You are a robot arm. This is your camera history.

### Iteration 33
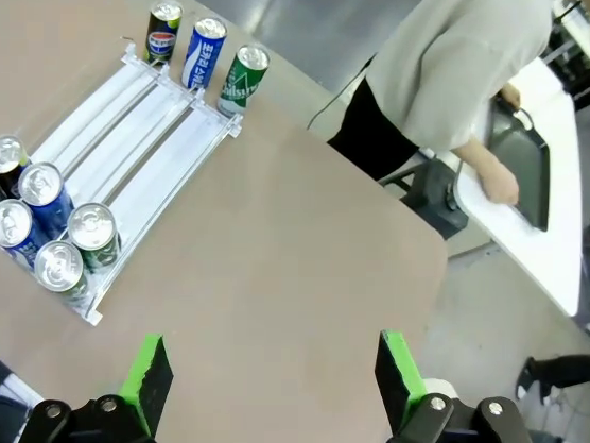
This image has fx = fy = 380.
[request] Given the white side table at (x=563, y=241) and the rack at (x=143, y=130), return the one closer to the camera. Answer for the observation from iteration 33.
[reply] The rack.

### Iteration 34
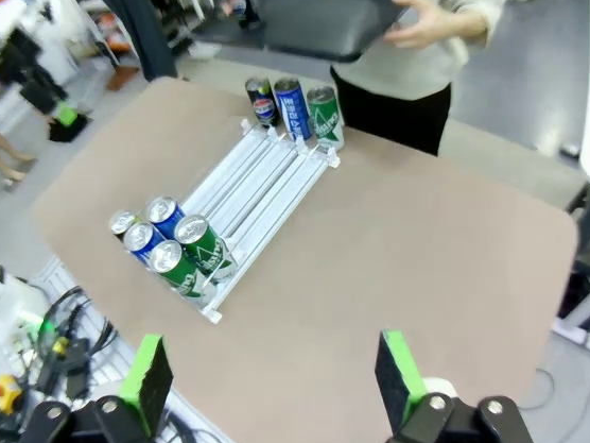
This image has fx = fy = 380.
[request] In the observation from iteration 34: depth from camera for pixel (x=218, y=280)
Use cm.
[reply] 62 centimeters.
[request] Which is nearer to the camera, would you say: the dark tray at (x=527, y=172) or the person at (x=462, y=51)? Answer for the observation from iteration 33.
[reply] The person.
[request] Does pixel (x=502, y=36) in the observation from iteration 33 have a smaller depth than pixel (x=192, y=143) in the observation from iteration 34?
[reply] Yes.
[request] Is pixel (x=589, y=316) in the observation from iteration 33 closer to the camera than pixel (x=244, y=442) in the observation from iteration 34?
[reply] No.
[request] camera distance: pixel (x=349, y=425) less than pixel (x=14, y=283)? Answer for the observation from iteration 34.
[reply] Yes.
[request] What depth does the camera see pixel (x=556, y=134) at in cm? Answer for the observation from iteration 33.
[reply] 119 centimeters.
